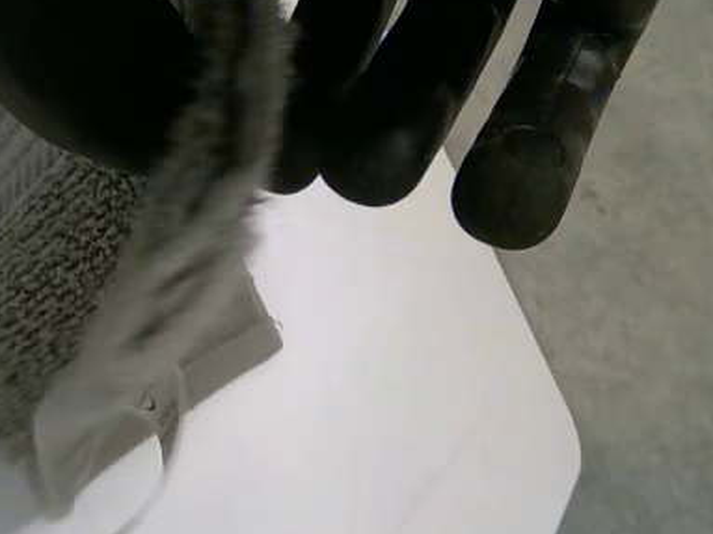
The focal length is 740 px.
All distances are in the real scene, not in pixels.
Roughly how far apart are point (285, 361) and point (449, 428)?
0.582ft

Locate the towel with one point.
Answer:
(43, 239)

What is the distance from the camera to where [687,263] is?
0.689 metres

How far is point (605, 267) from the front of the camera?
72.1 cm

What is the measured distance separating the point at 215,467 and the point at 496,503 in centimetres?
29.3

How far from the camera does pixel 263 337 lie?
0.415m

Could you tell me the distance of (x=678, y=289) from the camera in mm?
698

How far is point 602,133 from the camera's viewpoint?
27.14 inches

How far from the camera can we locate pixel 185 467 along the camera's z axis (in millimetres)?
336

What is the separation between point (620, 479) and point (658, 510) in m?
0.044

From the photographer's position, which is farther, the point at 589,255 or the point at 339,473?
the point at 589,255

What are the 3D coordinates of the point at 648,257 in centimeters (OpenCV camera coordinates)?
(26.5, -0.9, 70.2)

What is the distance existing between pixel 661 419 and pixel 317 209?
0.428 metres

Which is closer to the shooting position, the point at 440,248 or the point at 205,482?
the point at 205,482

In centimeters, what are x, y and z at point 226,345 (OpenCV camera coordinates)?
(-7.0, 4.2, 38.9)

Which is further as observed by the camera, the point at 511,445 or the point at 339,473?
the point at 511,445

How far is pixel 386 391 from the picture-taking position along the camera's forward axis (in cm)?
49.8

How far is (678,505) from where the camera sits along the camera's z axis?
2.470 feet
